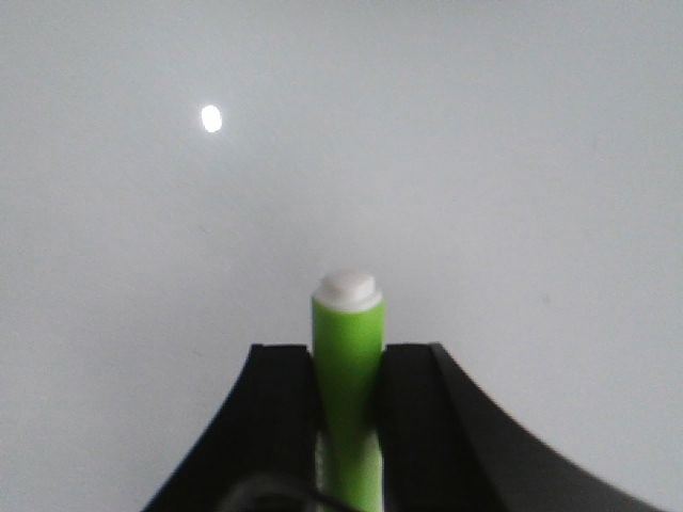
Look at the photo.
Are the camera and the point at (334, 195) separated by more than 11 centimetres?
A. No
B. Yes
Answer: B
